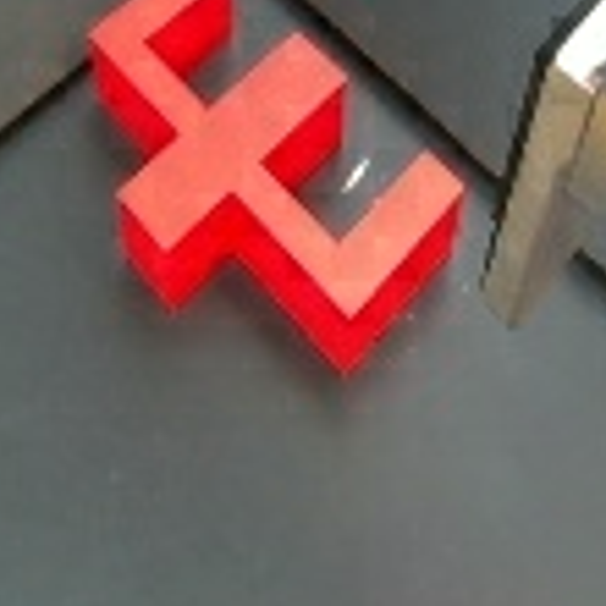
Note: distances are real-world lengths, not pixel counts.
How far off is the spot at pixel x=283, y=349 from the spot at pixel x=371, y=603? 8.1 centimetres
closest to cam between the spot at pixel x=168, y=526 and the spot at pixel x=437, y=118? the spot at pixel x=168, y=526
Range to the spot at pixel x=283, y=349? 33.9 centimetres
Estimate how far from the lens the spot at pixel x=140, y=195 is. 33.1 centimetres
